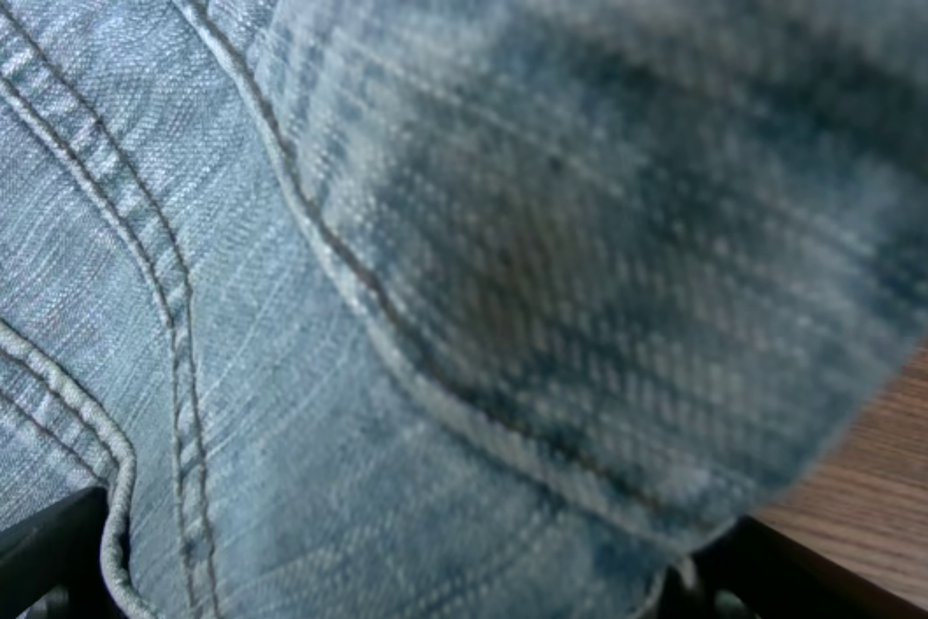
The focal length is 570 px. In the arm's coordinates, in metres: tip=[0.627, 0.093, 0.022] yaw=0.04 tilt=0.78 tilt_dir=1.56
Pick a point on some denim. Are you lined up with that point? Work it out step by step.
Denim: pixel (371, 235)
Spot straight below the gripper: (385, 514)
Offset right in the image ~ -0.005 m
Offset up in the image ~ 0.067 m
Image right, in the arm's axes = (cos(yaw), sin(yaw)) = (cos(0.04), sin(0.04)) = (0.999, 0.040)
Image up, in the arm's axes = (-sin(yaw), cos(yaw)) = (-0.040, 0.999)
Move = offset right * image right + offset up * image up = -0.005 * (0.999, 0.040) + 0.067 * (-0.040, 0.999) = (-0.008, 0.067) m
New position = tip + move = (0.627, 0.093) + (-0.008, 0.067) = (0.619, 0.160) m
Distance to move = sqrt((-0.008)**2 + 0.067**2) = 0.067 m
Lined up (within 0.02 m)? 0.067 >= 0.02, so no
